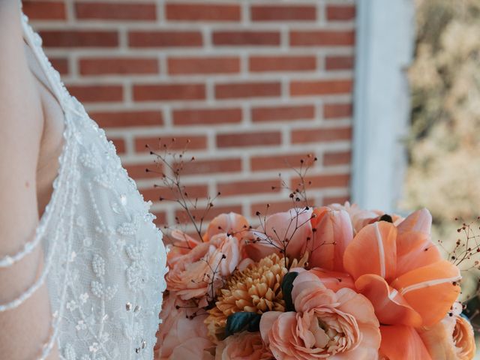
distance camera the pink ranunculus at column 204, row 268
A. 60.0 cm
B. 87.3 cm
A.
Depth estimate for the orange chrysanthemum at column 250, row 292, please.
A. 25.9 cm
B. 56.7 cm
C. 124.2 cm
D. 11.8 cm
B.
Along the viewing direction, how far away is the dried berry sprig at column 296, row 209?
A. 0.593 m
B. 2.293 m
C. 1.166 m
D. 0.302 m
A.
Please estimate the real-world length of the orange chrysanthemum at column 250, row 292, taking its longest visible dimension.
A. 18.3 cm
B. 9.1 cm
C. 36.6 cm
B.
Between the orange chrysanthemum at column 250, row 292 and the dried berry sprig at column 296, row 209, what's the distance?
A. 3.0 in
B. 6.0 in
A.
